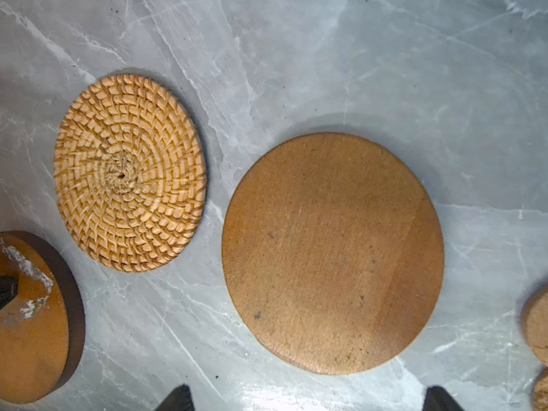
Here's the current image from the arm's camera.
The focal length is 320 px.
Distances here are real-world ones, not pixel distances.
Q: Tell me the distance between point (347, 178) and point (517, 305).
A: 9.4 centimetres or so.
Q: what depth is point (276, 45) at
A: Roughly 16.9 centimetres from the viewpoint.
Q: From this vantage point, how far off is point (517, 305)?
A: About 13.1 centimetres from the camera.
